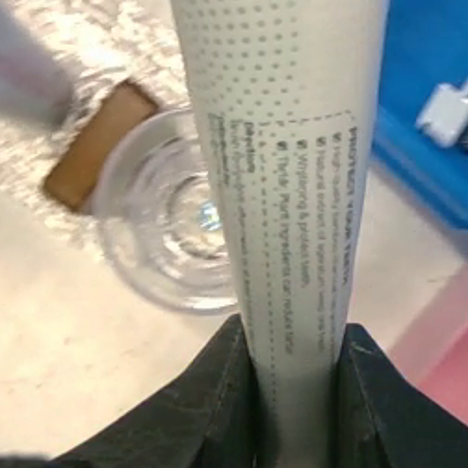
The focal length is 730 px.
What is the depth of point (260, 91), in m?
0.092
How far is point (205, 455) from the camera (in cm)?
8.0
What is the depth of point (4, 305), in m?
0.375
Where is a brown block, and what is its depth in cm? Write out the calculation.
Position in the image: (129, 106)
Edges: (57, 199), (142, 89)
Apparent size = √((142 − 57)² + (199 − 89)²) = 139 px
Actual size ≈ 5.7 cm
Distance from the camera = focal length × actual size ÷ apparent size = 730 × 5.7 ÷ 139 = 29.9 cm
